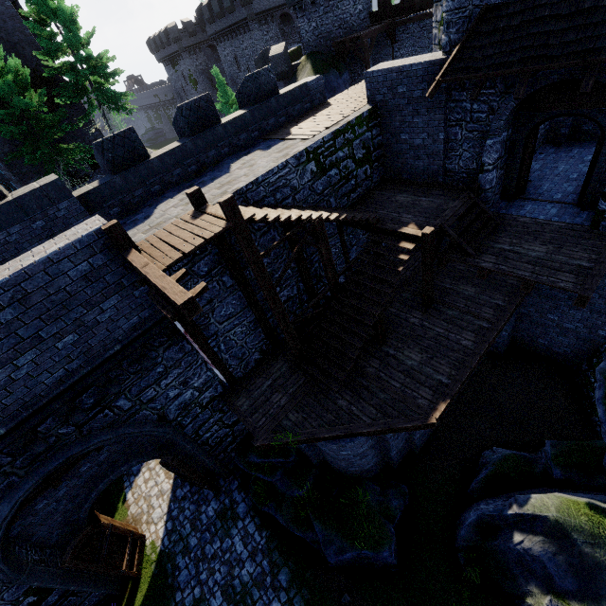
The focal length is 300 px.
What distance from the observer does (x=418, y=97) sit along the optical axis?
10.0 meters

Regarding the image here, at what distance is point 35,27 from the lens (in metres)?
19.0

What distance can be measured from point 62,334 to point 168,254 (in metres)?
2.94

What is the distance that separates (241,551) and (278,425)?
205 inches

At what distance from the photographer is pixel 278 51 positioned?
24625 millimetres

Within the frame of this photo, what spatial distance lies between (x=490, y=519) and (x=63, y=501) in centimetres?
1289

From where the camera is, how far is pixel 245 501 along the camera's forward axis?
12.0 metres

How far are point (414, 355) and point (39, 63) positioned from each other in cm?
3453

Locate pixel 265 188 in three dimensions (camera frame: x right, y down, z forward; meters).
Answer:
(-1.14, -3.48, 9.24)

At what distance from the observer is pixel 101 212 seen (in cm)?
959

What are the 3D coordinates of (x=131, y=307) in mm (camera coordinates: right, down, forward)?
(-4190, 104, 7387)

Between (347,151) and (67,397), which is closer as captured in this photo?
(67,397)

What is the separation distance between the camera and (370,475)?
439 inches

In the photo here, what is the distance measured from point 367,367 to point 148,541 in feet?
36.8

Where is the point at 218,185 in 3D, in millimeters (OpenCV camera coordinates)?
(-2655, -3693, 9492)

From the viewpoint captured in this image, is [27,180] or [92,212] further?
[27,180]

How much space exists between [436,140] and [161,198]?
9618 millimetres

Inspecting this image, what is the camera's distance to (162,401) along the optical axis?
951cm

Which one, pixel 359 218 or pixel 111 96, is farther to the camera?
pixel 111 96

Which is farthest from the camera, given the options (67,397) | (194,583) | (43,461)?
(194,583)

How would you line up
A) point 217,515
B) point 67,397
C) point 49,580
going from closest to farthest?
point 67,397, point 49,580, point 217,515

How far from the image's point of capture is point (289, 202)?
394 inches

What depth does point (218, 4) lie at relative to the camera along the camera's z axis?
36.6 meters
